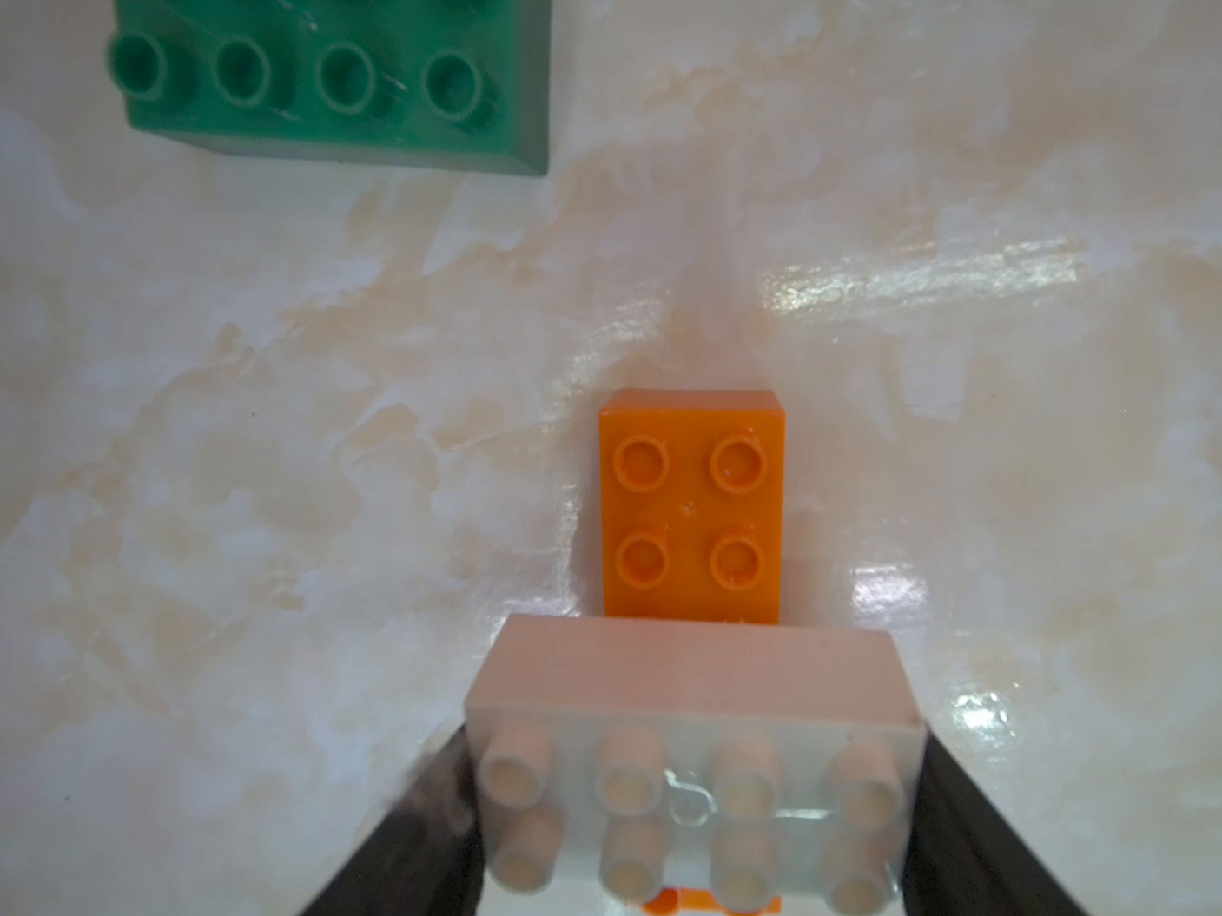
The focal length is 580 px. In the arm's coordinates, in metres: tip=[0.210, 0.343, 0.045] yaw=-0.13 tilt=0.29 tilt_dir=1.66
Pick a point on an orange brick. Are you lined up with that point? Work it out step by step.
Orange brick: at (691, 505)
Spot straight below the gripper: (683, 760)
Error right in the image ≈ 0.000 m
Error up in the image ≈ 0.036 m
Image right, in the arm's axes = (cos(yaw), sin(yaw)) = (cos(-0.13), sin(-0.13)) = (0.992, -0.130)
Image up, in the arm's axes = (-sin(yaw), cos(yaw)) = (0.130, 0.992)
Move = error right × image right + error up × image up = 0.000 × (0.992, -0.130) + 0.036 × (0.130, 0.992) = (0.005, 0.036) m
Goal = tip + move = (0.210, 0.343) + (0.005, 0.036) = (0.215, 0.379) m
Length of the move = √(0.005² + 0.036²) = 0.036 m
Lined up (within 0.02 m)? 0.036 ≥ 0.02, so no
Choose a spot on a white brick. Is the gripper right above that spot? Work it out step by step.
White brick: at (695, 687)
Spot straight below the gripper: (683, 760)
Error right in the image ≈ 0.002 m
Error up in the image ≈ 0.021 m
Image right, in the arm's axes = (cos(yaw), sin(yaw)) = (cos(-0.13), sin(-0.13)) = (0.992, -0.130)
Image up, in the arm's axes = (-sin(yaw), cos(yaw)) = (0.130, 0.992)
Move = error right × image right + error up × image up = 0.002 × (0.992, -0.130) + 0.021 × (0.130, 0.992) = (0.005, 0.021) m
Goal = tip + move = (0.210, 0.343) + (0.005, 0.021) = (0.215, 0.364) m
Length of the move = √(0.005² + 0.021²) = 0.022 m
Lined up (within 0.02 m)? 0.022 ≥ 0.02, so no
